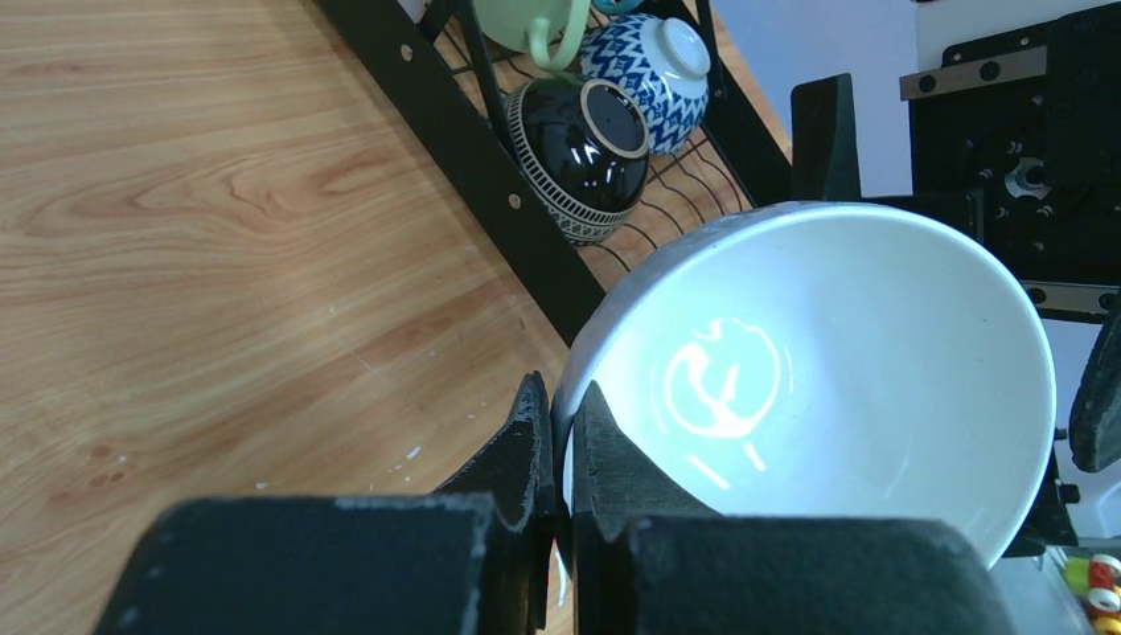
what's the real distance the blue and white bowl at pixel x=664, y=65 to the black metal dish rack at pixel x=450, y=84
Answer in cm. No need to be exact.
roughly 19cm
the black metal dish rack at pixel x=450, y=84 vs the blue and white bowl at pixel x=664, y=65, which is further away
the blue and white bowl
